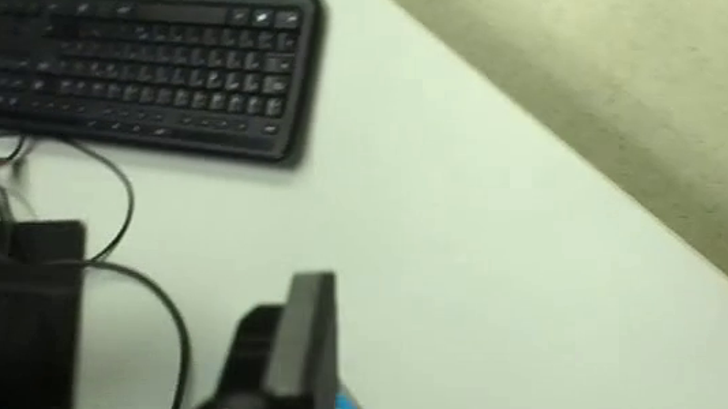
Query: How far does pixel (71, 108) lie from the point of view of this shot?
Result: 989 millimetres
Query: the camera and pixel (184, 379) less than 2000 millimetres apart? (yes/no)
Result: Yes
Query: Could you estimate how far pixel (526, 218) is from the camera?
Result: 787 millimetres
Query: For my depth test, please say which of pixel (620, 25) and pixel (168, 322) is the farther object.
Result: Pixel (620, 25)
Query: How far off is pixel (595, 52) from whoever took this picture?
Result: 1713 millimetres
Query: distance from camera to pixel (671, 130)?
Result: 1627 millimetres
